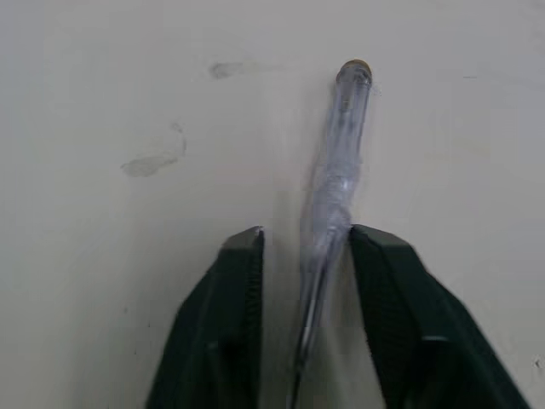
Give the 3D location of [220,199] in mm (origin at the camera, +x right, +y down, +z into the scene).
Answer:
(-18, -2, 112)

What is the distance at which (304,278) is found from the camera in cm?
9.4

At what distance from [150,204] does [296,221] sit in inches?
1.92

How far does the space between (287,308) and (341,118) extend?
61 mm

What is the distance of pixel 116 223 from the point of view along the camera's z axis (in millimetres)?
108

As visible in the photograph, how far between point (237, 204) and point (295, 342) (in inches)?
1.83

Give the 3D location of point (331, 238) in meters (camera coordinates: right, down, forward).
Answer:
(0.016, 0.009, 0.093)

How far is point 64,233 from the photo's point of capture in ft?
0.35

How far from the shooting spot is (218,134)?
4.76 inches

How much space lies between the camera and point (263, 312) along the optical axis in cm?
9.4

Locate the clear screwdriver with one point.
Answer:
(341,153)

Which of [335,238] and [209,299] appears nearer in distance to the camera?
[209,299]

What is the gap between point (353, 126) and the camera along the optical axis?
10.7cm

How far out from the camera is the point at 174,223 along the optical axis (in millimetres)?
108

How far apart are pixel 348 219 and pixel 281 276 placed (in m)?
0.03

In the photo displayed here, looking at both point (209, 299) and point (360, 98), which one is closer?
point (209, 299)

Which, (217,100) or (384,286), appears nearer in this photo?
(384,286)

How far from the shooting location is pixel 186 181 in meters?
0.11
